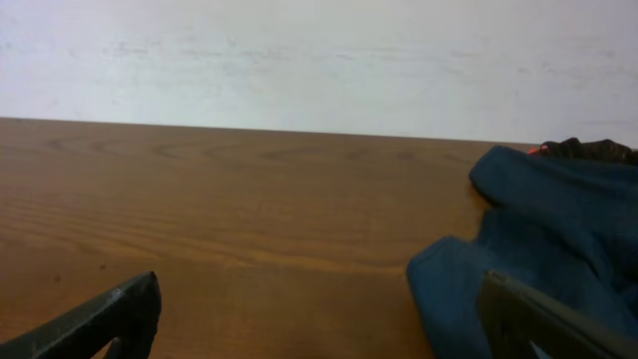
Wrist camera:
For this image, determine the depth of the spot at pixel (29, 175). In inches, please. It's about 18.5 in away.
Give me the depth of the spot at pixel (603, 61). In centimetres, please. Depth: 50.7 cm.
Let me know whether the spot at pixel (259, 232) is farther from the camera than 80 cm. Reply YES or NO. NO
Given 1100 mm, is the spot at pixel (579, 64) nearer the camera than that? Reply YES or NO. YES
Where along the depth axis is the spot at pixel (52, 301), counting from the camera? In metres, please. That's 0.285 m.
